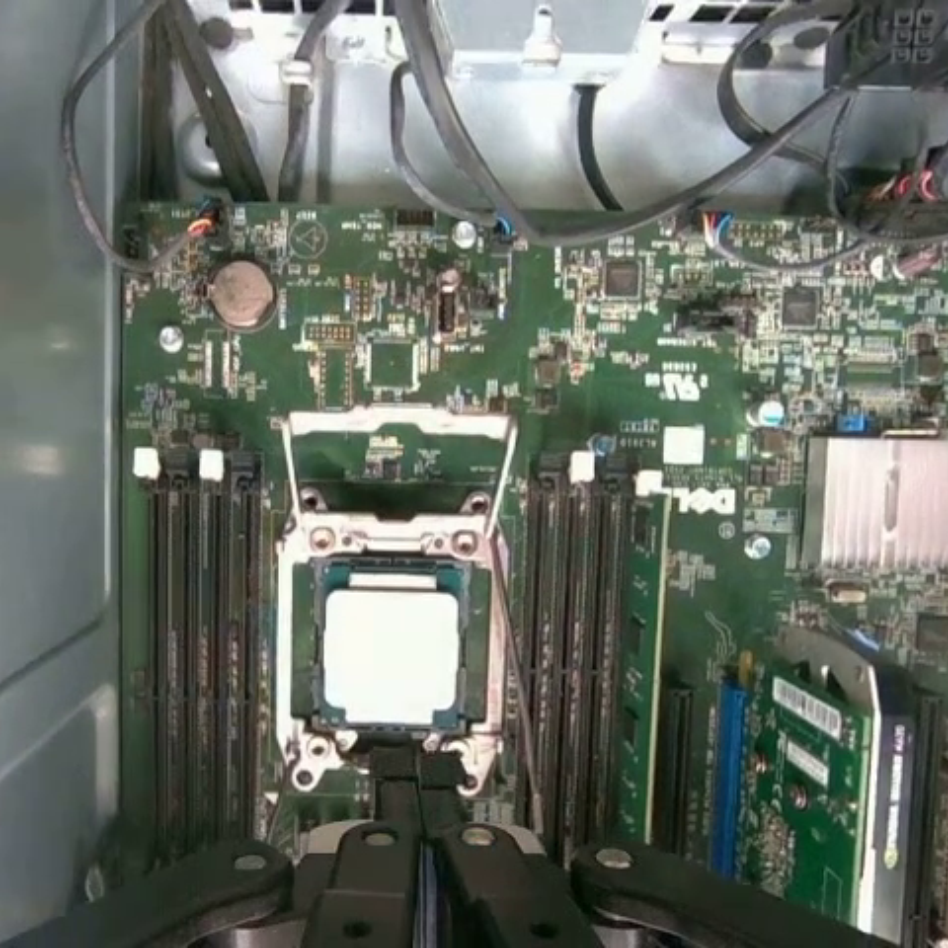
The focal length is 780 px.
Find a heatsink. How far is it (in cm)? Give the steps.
Location: (883, 494)
Edge pixels: (881, 569), (884, 439)
Apparent size = sqrt((884 - 881)**2 + (569 - 439)**2) = 130 px
Actual size ~ 4.2 cm
Distance from the camera = focal length * actual size / apparent size = 780 * 4.2 / 130 = 25.2 cm
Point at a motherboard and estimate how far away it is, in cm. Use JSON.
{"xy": [625, 524], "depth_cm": 25.4}
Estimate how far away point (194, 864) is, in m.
0.11
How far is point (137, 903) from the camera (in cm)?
9.6
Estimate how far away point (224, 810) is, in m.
0.27
